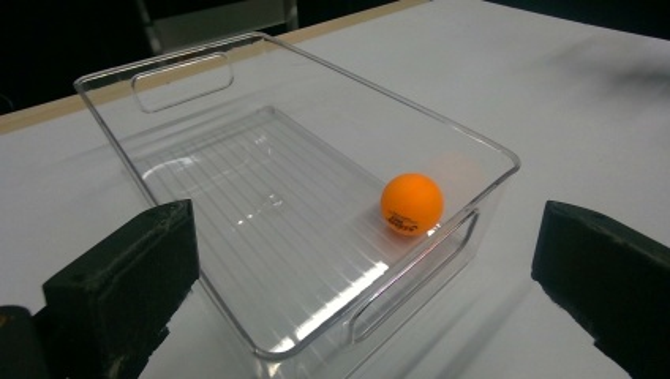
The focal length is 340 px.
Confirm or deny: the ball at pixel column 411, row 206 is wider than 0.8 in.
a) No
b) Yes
b) Yes
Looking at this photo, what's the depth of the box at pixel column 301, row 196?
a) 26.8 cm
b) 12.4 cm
a) 26.8 cm
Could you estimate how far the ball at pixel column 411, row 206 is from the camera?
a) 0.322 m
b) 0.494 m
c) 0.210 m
c) 0.210 m
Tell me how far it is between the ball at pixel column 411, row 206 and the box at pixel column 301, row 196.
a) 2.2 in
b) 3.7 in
b) 3.7 in
